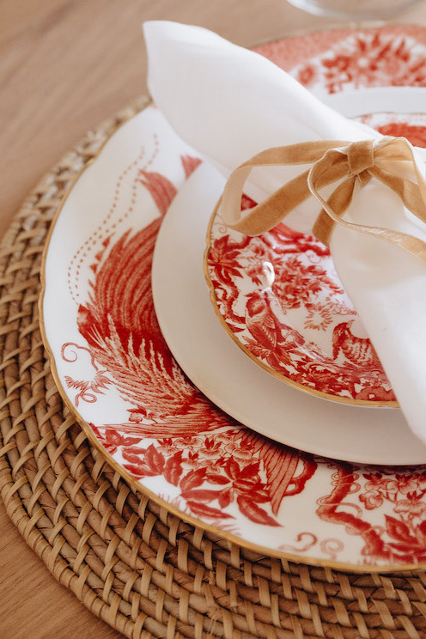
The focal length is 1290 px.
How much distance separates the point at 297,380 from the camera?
60cm

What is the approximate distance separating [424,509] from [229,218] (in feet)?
0.54

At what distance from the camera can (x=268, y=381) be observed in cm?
63

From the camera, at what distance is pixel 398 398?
560mm

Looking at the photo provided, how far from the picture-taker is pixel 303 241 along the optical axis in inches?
26.2

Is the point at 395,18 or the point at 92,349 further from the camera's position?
the point at 395,18

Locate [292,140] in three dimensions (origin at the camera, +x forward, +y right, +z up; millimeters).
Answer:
(633, 39, 89)

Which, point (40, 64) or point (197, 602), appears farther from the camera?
point (40, 64)

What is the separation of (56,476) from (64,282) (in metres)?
0.10

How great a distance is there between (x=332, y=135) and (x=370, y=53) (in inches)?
5.5

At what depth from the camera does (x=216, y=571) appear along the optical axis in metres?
0.62

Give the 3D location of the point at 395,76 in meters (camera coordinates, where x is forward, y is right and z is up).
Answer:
(0.74, 0.11, 0.14)

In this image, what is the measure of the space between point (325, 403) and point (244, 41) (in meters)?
0.30

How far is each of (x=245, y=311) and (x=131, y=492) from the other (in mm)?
102

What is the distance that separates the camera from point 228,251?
0.65 meters

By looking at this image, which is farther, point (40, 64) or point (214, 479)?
point (40, 64)

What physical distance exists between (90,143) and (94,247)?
0.10 m

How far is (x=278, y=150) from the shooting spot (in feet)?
2.02

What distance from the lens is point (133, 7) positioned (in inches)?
33.8

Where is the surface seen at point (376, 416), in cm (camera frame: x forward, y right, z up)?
(61, 8, -5)

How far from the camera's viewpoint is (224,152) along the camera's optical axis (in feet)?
2.15
